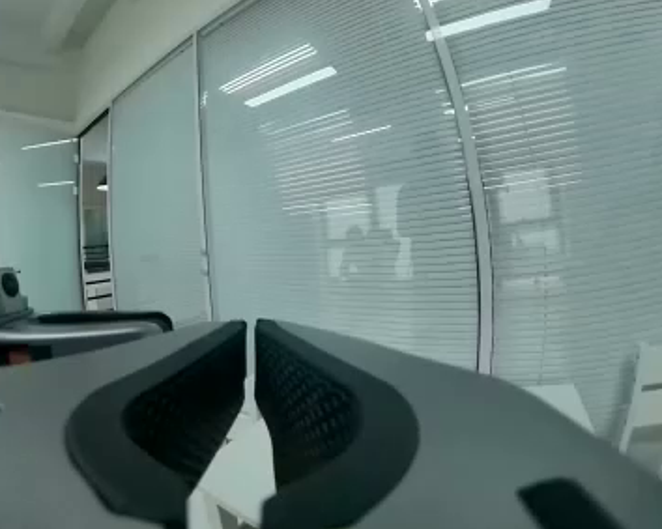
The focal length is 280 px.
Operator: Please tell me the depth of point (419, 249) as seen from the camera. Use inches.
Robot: Estimated at 34.9 in.
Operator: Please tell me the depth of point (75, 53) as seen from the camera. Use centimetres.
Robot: About 177.0 cm.
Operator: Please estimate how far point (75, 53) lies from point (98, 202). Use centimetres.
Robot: 197.9 cm or so.
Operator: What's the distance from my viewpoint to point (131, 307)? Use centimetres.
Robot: Roughly 165.4 cm.
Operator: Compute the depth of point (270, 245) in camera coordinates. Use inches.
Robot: I'd estimate 43.5 in.
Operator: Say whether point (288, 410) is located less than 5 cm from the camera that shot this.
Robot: no
